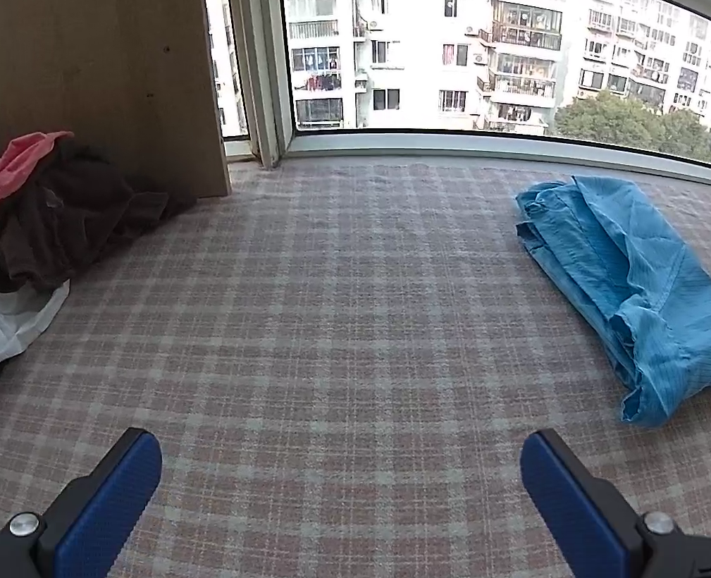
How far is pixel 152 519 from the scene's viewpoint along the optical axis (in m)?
0.243

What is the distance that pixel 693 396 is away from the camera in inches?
11.27

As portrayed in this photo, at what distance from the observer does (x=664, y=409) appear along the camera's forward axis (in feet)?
0.792

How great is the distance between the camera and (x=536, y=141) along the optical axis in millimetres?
619

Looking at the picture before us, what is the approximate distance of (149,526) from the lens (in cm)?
23.9

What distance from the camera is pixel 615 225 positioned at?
36.2 cm

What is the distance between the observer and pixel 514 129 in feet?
2.168

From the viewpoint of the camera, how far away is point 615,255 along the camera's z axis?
365 mm

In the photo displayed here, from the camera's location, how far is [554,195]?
42.3 centimetres
